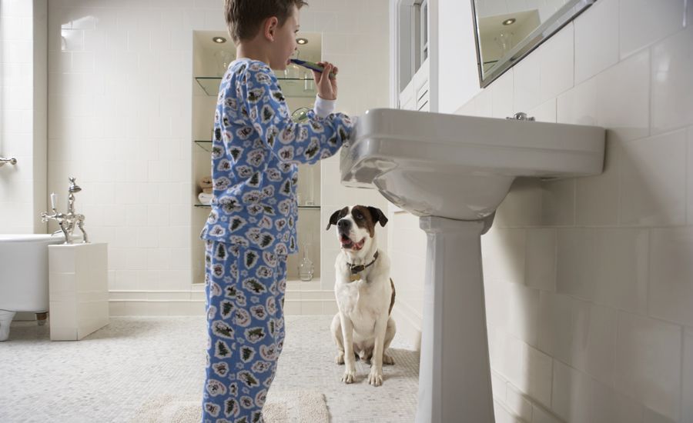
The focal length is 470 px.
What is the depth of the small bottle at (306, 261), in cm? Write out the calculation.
Edges: (306, 243), (306, 281)
Physical span ≈ 27.4 cm
Apparent span = 281 − 243 = 38 px
Distance from the camera = focal length × physical span ÷ apparent span = 470 × 27.4 ÷ 38 = 338.9 cm
